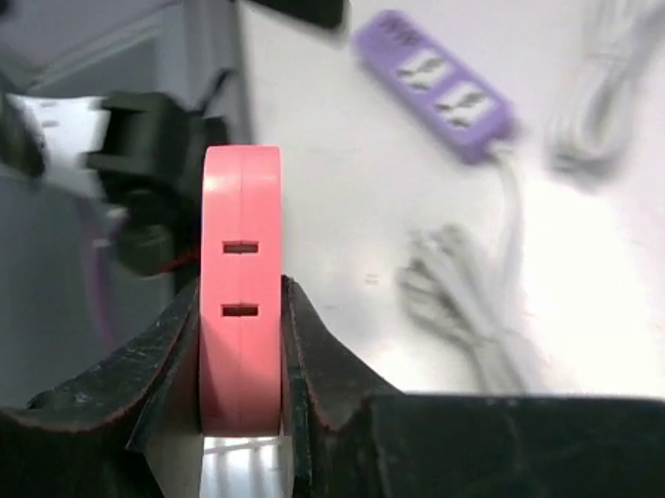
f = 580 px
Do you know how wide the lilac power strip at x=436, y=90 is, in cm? I'd estimate 5cm.
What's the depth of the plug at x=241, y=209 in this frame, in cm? Somewhere near 12cm.
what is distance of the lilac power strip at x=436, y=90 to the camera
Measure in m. Close to 0.46m.
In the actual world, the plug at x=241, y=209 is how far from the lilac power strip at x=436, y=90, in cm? I get 38cm.
